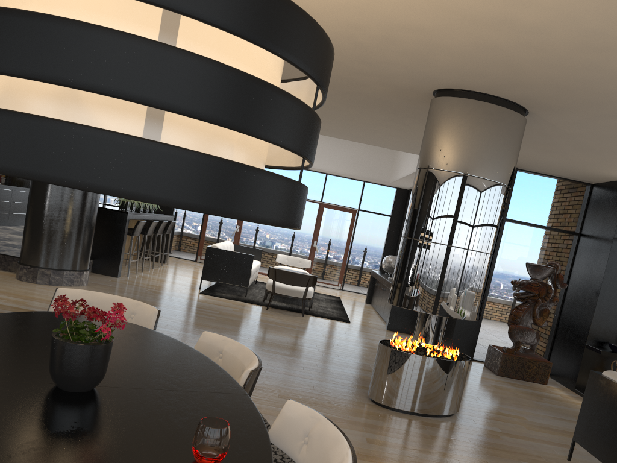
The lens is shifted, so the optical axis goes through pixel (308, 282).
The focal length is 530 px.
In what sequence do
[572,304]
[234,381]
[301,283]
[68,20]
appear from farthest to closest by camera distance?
[301,283] > [572,304] > [234,381] > [68,20]

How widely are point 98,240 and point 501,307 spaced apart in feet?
20.5

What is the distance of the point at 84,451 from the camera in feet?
4.35

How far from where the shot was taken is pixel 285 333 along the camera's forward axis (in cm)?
688

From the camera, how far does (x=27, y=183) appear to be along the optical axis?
11.4 metres

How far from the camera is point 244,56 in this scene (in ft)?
2.20

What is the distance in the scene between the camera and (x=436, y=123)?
4.40 m

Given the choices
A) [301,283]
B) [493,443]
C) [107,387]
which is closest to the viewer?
[107,387]

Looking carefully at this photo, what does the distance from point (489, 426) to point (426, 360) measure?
87 centimetres

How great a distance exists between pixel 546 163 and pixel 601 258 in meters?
1.43

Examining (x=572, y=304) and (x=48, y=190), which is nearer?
(x=48, y=190)

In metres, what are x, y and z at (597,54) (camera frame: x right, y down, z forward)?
(1.70, -1.34, 3.13)

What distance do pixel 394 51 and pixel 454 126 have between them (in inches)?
35.3

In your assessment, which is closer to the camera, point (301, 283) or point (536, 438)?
point (536, 438)

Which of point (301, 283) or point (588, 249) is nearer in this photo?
point (588, 249)

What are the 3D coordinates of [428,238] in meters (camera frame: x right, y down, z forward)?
(1.00, -0.37, 4.43)

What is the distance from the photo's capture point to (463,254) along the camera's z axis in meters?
4.44

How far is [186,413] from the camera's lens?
1683 millimetres

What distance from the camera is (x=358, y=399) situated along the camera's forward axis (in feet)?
15.5

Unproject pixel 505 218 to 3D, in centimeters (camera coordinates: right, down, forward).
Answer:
(270, -88, 729)

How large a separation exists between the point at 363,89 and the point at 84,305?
383cm

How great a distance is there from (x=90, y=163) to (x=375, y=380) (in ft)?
14.2

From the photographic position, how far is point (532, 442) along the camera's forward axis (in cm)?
449
